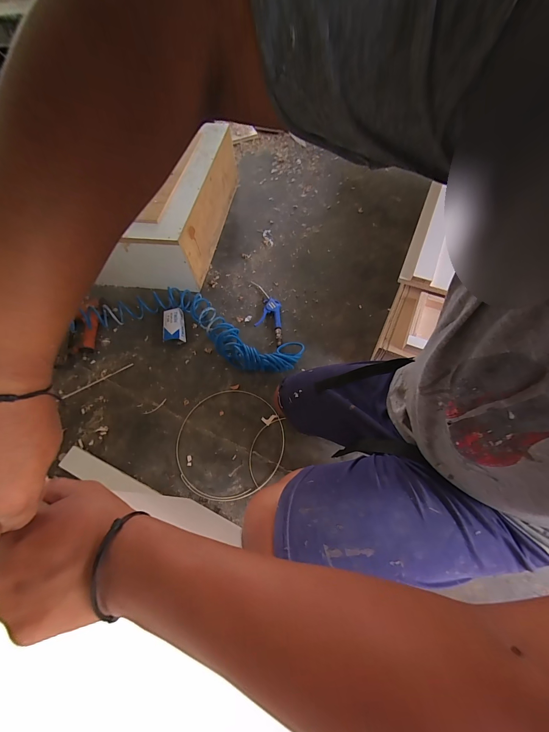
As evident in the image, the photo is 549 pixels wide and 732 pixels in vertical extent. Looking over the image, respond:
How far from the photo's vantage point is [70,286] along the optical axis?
160mm

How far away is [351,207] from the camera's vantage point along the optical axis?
1.237m

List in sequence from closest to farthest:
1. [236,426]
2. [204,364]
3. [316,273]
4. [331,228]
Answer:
[236,426] → [204,364] → [316,273] → [331,228]

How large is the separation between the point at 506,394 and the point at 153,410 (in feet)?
2.747

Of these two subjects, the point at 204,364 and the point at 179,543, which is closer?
the point at 179,543

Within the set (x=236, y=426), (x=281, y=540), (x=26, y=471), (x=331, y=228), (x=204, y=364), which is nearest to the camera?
(x=26, y=471)

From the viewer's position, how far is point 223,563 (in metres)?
0.175

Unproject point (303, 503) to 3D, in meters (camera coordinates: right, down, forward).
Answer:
(0.035, 0.169, 0.346)

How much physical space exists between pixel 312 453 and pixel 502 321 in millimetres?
637

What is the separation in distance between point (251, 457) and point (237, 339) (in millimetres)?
348

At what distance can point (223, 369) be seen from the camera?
89.3cm

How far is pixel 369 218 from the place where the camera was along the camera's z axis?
119.7cm

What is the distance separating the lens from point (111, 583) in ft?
0.582

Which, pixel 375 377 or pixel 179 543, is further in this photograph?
pixel 375 377

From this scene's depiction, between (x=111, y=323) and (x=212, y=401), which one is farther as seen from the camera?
(x=111, y=323)

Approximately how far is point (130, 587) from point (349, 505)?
25.1 centimetres

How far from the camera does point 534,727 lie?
104 millimetres

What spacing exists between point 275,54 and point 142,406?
33.95 inches

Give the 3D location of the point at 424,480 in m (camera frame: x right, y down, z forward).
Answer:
(0.200, 0.153, 0.379)

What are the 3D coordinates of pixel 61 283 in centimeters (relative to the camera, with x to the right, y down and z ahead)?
(-11.8, -4.5, 15.7)

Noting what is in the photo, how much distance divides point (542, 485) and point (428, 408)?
128mm

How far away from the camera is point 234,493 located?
730mm

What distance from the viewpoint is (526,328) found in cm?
19.1
